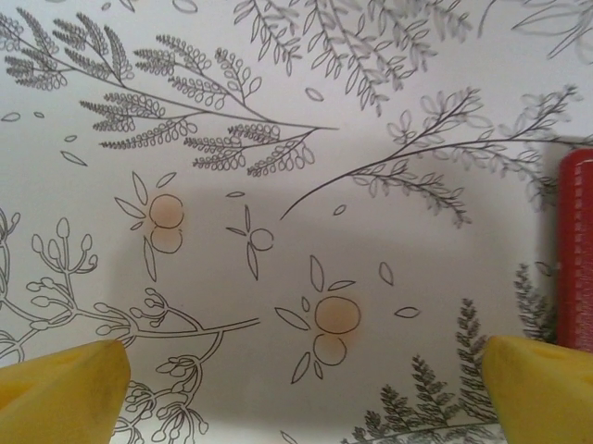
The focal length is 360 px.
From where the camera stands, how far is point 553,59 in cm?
9.9

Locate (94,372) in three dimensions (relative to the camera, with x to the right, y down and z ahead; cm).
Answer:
(-4.6, 3.4, 8.0)

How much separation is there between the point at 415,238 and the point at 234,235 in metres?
0.051

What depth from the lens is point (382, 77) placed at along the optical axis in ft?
0.335

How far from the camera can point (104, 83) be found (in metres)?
0.108

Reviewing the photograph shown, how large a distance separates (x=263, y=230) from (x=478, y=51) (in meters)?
0.079

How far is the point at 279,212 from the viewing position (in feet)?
0.341

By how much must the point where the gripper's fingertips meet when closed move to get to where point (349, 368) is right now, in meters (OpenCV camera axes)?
(0.012, 0.007, 0.008)

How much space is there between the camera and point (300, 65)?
0.104 metres

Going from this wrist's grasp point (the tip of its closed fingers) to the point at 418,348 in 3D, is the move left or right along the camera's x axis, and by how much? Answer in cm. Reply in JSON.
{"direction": "right", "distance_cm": 3.1}

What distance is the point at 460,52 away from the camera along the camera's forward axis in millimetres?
101

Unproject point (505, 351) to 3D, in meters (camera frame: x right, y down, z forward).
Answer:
(0.049, 0.031, 0.085)

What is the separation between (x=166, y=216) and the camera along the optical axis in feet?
0.348

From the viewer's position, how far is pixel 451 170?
0.101 metres

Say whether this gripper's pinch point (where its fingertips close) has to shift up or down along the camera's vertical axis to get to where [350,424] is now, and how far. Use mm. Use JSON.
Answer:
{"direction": "down", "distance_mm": 23}

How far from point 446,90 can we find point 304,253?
0.061 meters

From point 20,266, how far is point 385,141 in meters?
0.116

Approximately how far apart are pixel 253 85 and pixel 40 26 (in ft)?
0.227

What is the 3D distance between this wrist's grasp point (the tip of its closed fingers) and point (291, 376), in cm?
1.4

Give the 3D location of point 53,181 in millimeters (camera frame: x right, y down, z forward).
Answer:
(-75, -12, 109)

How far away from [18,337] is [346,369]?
0.100 m

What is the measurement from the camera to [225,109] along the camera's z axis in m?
0.105
